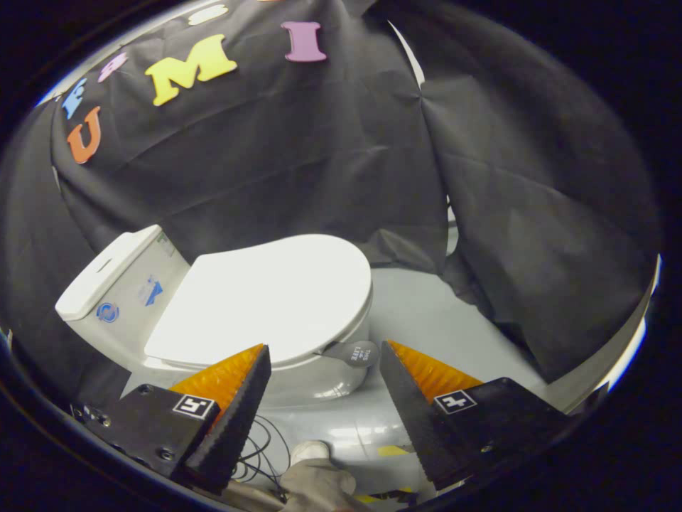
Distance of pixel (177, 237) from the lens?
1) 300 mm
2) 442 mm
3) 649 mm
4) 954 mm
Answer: 4)
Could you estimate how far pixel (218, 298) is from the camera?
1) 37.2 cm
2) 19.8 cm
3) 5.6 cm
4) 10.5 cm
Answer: 1)
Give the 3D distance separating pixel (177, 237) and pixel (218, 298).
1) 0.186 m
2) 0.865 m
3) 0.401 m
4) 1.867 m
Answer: 2)
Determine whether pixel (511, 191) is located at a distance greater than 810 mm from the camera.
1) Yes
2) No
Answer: 2)
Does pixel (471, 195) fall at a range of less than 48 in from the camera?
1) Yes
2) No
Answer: 1)
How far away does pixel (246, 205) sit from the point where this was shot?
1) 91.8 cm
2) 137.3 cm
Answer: 1)
